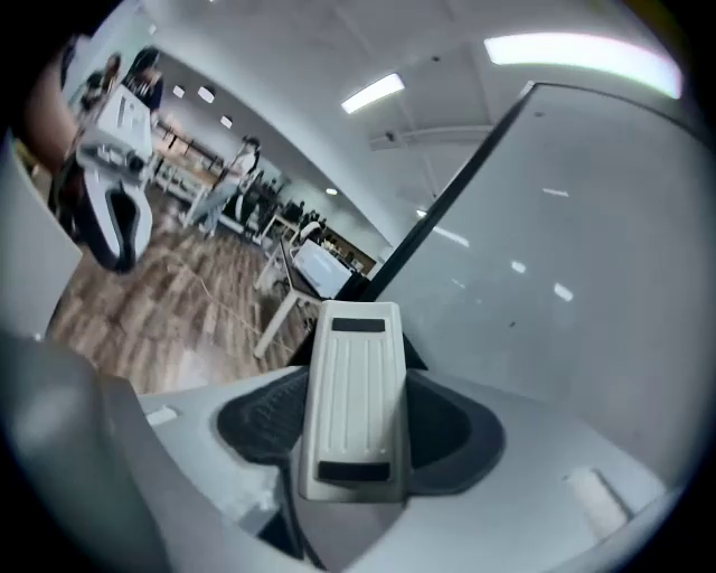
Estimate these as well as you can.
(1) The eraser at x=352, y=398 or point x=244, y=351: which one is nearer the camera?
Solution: eraser at x=352, y=398
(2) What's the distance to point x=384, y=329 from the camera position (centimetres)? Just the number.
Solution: 9.9
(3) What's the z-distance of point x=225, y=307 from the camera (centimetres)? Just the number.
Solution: 152.7
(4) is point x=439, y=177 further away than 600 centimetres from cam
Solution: no
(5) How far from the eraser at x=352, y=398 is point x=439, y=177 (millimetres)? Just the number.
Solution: 4226
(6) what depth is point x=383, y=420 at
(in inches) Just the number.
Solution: 2.7
